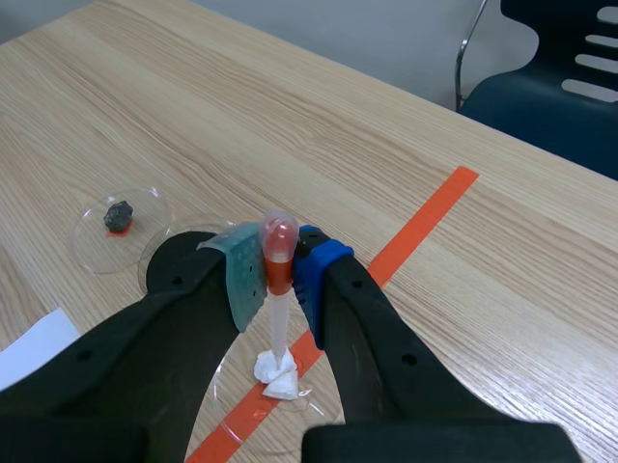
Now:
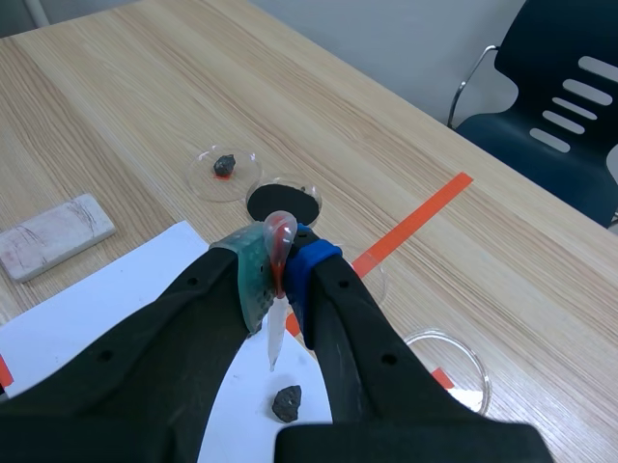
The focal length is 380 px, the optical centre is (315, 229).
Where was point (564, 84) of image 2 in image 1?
[599, 15]
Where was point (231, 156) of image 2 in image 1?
[123, 204]
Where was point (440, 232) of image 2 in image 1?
[433, 269]
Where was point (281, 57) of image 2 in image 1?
[210, 54]
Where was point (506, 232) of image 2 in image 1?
[539, 252]
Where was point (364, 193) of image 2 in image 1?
[315, 224]
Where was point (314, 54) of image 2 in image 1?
[252, 42]
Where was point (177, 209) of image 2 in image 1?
[52, 293]
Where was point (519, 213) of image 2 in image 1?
[558, 216]
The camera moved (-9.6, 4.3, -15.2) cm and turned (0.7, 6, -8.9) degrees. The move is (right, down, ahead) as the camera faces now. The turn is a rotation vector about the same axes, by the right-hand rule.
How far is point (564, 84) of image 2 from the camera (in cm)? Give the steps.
Same point in image 1: (599, 15)
Lens distortion: small
Without the rotation = (599, 15) rotated by (-0.7, -6, 8.9) degrees = (566, 76)
Disparity in y = 76 − 84 = -8 px, too small to triangulate
Estimated depth ≈ 89.1 cm
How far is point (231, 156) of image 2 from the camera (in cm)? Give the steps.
Same point in image 1: (123, 204)
Lens distortion: small
Without the rotation = (123, 204) rotated by (-0.7, -6, 8.9) degrees = (77, 173)
Disparity in x = 77 − 231 = -154 px
Pixels from centre = 77 − 315 = -238 px
Depth = (focal length × move right − pixels from centre × move ahead) / disparity = (380 × (-9.6) − (-238) × (-15.2)) / (-154) = (-3648 − 3617.6) / (-154) = -7265.6 / (-154) = 47.2 cm
